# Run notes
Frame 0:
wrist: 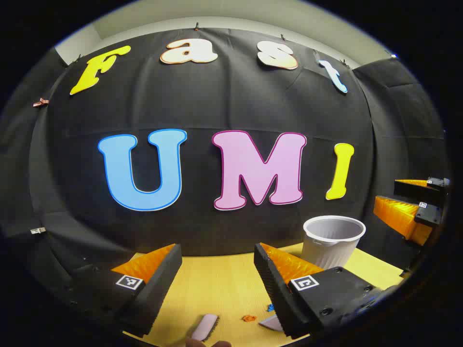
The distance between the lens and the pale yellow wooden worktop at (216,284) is 434 millimeters.
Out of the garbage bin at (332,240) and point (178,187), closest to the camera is the garbage bin at (332,240).
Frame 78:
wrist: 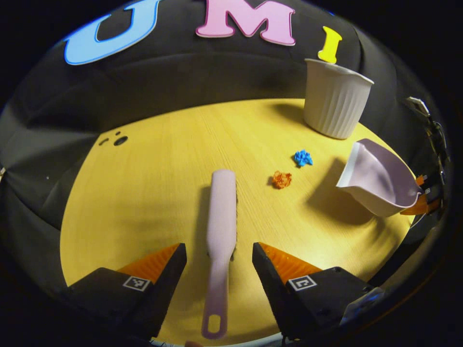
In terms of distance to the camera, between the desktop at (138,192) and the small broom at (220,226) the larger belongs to the desktop.
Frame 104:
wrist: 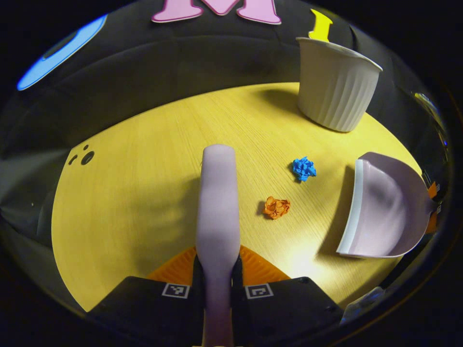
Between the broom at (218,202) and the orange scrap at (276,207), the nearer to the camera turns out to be the broom.
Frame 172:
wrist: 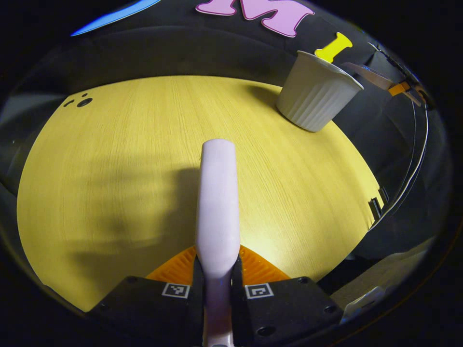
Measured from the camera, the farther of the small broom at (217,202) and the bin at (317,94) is the bin.
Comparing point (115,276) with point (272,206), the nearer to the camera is point (115,276).
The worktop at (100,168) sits 194 millimeters from the camera.
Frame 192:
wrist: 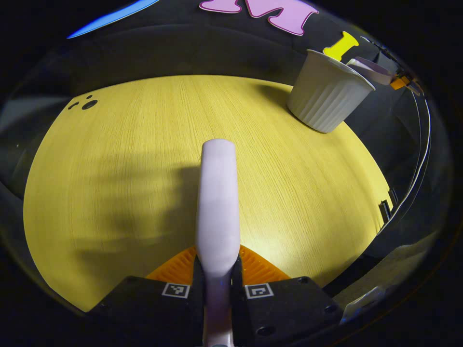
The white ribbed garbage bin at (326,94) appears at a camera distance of 304 millimeters.
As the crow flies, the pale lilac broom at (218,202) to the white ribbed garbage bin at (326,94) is 420 millimeters.
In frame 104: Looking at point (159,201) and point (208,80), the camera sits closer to point (159,201).
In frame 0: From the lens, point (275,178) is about 572 millimeters away.
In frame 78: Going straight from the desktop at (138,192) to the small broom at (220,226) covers 201 millimeters.
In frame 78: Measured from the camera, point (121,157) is 339 millimeters away.
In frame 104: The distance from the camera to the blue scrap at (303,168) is 233 millimeters.
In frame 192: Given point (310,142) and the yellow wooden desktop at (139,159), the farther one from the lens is point (310,142).
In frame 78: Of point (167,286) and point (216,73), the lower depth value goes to point (167,286).
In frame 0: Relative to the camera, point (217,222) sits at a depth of 555 millimeters.
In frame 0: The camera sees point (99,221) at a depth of 441 millimeters.
